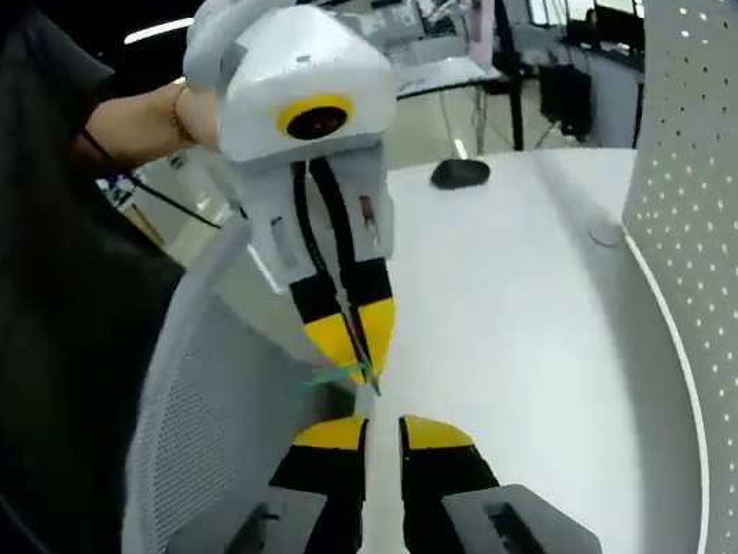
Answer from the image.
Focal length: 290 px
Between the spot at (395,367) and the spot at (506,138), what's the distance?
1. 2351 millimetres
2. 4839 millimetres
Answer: 1
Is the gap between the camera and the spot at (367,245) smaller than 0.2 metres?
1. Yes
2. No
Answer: 1
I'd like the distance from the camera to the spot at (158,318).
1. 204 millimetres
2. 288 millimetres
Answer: 1
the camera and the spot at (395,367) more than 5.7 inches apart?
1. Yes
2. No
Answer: 1
